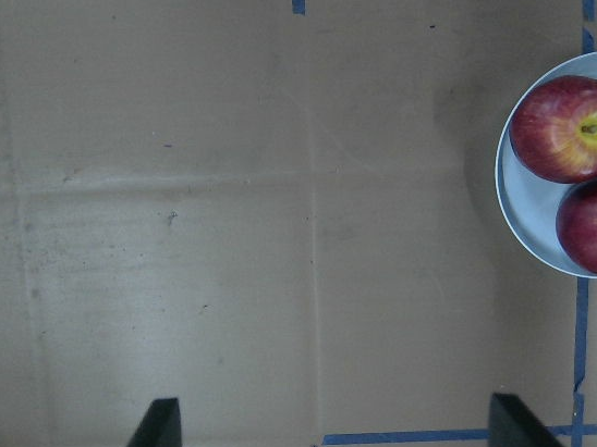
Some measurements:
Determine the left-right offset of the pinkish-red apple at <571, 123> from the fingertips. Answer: right: 7 in
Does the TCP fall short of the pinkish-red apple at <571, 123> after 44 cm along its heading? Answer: no
